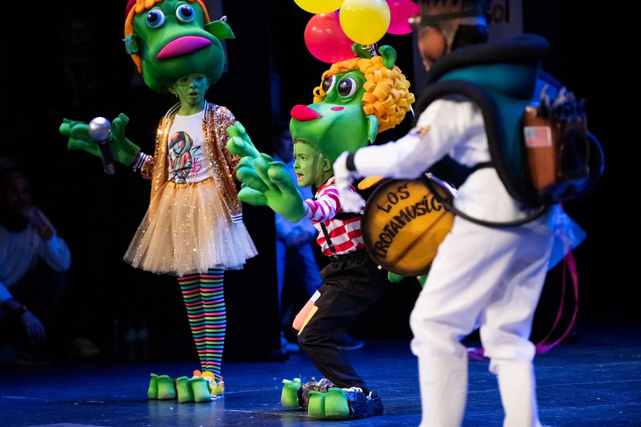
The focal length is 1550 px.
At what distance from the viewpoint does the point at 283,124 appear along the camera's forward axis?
11.7 m

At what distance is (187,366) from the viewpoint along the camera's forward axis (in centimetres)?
1037

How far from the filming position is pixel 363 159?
4172 millimetres

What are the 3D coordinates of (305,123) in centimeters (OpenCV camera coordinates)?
(-6, -37, 645)

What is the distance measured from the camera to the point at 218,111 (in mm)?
7883

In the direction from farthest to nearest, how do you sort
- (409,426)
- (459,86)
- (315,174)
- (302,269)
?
(302,269), (315,174), (409,426), (459,86)

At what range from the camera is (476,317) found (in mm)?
4180

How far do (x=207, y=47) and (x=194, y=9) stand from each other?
0.88ft

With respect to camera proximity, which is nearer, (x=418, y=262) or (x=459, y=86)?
(x=459, y=86)

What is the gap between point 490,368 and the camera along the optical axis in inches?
169

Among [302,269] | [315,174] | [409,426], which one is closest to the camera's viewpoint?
[409,426]

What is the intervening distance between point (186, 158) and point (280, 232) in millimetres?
3715

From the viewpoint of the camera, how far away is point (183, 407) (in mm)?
6934

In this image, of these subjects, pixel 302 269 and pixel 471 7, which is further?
pixel 302 269

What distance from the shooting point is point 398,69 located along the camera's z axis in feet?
21.3

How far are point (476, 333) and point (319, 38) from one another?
18.6 ft

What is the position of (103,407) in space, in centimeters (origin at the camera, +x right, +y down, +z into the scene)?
(-99, 89, 709)

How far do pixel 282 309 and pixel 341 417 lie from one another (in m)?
6.37

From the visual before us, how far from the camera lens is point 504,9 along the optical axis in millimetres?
10812

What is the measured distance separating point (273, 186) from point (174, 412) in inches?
62.6

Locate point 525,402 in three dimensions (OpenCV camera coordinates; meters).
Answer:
(0.54, 0.49, 4.05)

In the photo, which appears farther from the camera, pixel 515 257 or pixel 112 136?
pixel 112 136

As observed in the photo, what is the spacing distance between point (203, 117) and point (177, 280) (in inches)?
151
